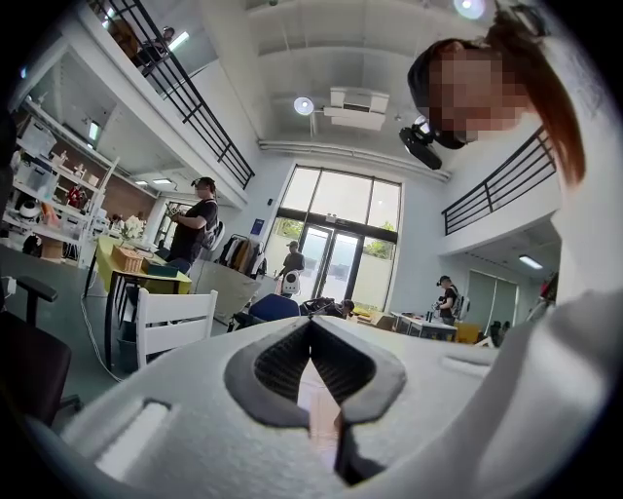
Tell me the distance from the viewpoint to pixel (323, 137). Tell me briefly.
It's 4.18 m away.
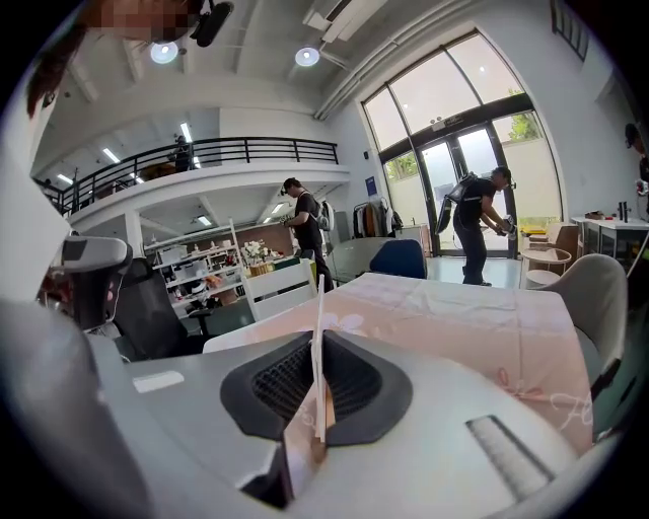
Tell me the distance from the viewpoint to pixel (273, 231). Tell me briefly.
It's 7.30 m away.
